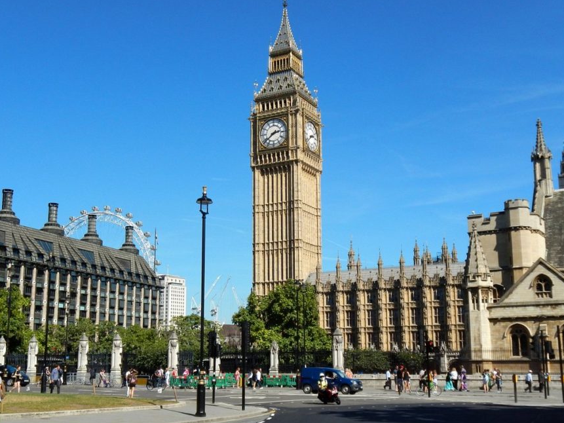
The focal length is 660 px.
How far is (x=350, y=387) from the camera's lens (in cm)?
3980

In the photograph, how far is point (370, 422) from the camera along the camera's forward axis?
67.5 ft

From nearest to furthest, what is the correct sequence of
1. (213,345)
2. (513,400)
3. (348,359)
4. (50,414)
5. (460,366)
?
(50,414) < (213,345) < (513,400) < (460,366) < (348,359)

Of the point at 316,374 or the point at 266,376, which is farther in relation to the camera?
the point at 266,376

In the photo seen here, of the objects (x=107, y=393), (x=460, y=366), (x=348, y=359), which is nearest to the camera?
(x=107, y=393)

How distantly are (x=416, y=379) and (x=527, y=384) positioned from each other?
8.05 meters

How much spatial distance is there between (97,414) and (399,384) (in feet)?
65.6

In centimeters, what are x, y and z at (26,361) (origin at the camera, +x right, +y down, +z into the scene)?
(-2406, 1409, 6172)

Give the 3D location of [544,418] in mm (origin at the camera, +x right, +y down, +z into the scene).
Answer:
(8660, 6856, 21968)

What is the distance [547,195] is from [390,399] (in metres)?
27.5

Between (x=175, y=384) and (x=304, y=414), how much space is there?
79.4 feet

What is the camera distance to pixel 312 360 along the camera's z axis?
64323mm

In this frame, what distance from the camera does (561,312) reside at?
4189 cm

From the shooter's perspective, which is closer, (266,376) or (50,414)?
(50,414)

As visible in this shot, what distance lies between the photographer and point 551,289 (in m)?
42.5

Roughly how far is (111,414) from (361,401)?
14.3m

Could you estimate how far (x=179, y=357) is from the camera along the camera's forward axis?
192 feet

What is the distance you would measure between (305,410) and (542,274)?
22.8 meters

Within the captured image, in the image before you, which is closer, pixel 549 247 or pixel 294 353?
pixel 549 247

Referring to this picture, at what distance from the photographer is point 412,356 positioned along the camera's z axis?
67652 mm

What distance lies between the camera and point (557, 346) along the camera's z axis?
4143cm

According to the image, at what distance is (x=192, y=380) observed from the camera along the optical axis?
47.3 m

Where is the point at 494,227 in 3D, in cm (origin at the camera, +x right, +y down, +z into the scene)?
(1593, 121, 5016)
